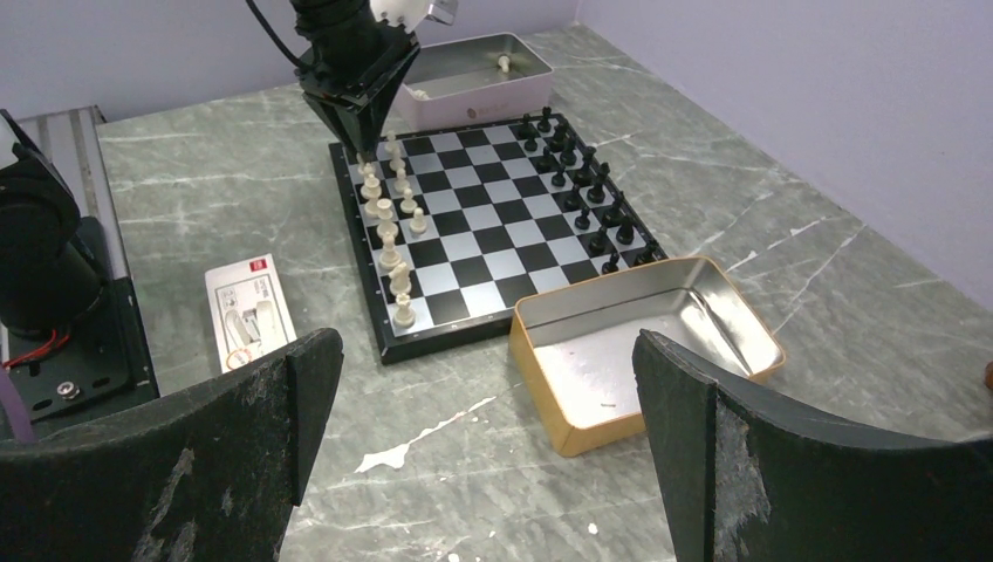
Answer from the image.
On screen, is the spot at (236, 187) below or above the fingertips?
above

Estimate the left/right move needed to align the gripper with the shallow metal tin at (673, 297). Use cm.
16.0 to the right

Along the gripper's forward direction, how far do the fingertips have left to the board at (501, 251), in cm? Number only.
24.4

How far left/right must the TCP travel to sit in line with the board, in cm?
0.1 to the right

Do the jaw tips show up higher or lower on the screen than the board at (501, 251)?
lower

